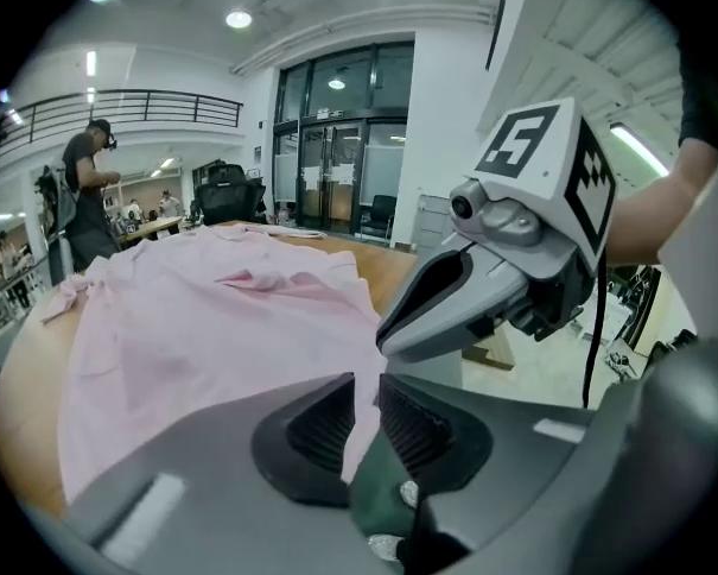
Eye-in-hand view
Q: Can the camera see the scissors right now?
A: no
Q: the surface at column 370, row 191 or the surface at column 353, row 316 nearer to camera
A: the surface at column 353, row 316
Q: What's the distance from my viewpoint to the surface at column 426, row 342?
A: 0.10 m
